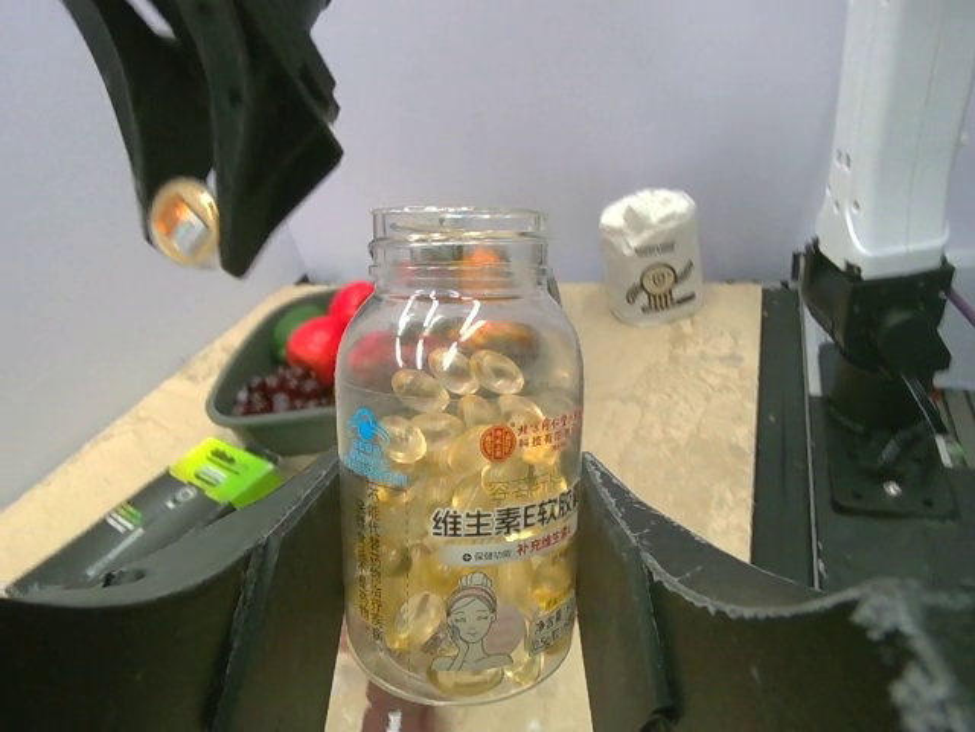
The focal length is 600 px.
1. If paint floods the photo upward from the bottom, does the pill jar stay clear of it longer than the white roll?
No
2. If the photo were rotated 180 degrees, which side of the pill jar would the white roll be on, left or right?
Left
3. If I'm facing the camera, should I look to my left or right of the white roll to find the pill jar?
Right
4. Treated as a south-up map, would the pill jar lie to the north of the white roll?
Yes
